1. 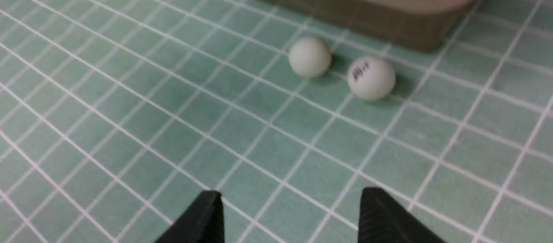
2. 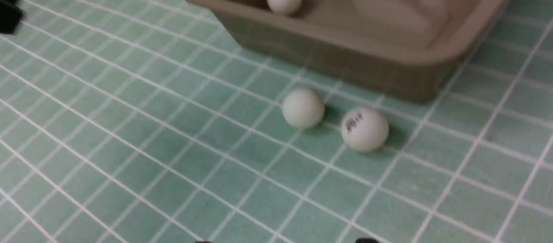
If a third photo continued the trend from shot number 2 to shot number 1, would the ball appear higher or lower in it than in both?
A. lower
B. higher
B. higher
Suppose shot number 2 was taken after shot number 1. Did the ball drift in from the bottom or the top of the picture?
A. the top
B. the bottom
A. the top
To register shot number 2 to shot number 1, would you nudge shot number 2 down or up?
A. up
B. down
A. up
